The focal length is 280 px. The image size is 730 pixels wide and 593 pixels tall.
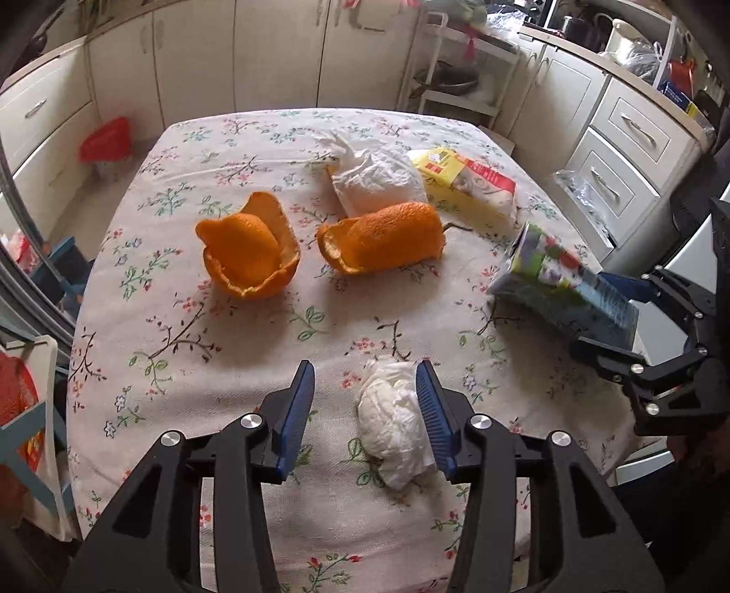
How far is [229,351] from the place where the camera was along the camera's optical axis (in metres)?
0.137

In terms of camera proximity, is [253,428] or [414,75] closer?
[253,428]

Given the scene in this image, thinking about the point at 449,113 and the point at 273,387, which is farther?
the point at 449,113

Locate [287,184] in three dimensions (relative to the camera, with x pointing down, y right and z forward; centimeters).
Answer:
(-9.8, -6.6, 22.4)

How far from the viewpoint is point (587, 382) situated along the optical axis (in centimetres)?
15.6

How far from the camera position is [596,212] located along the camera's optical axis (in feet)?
1.955

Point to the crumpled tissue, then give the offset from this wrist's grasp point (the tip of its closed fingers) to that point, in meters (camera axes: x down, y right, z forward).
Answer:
(395, 424), offset (0.021, 0.014, -0.016)

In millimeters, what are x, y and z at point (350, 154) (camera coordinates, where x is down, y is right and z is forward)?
(-121, -11, 218)

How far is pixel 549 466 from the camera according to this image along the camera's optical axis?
0.055m

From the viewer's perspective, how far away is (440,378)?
0.487 feet

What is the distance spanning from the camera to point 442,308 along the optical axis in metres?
0.176

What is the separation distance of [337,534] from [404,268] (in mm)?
164

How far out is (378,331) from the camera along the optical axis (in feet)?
0.523

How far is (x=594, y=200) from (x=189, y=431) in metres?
0.989

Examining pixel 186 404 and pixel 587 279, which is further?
pixel 587 279

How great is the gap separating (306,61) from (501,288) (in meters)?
1.198

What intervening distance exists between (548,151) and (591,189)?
0.778 ft

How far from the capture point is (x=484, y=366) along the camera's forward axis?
0.156 m
